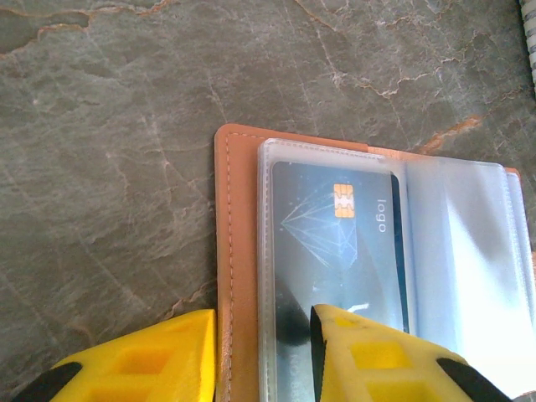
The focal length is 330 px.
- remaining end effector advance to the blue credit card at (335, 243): 2 cm
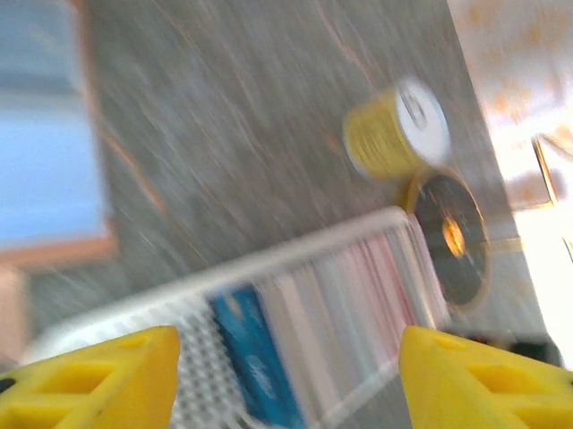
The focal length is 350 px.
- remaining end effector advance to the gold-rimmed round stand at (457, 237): 26 cm
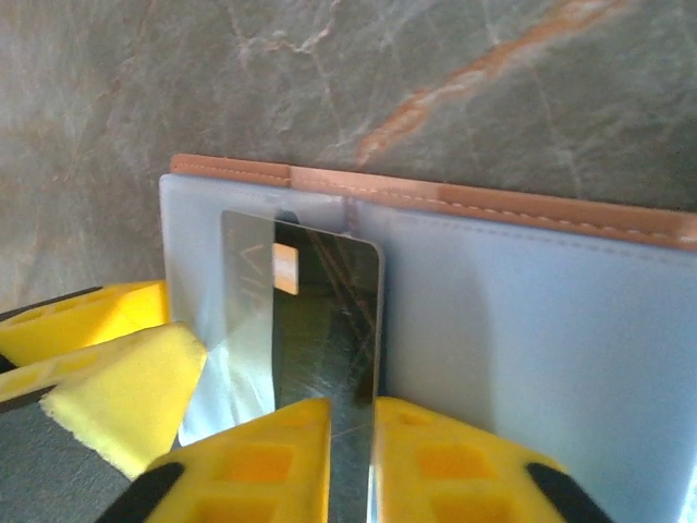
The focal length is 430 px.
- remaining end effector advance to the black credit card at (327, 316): 1 cm
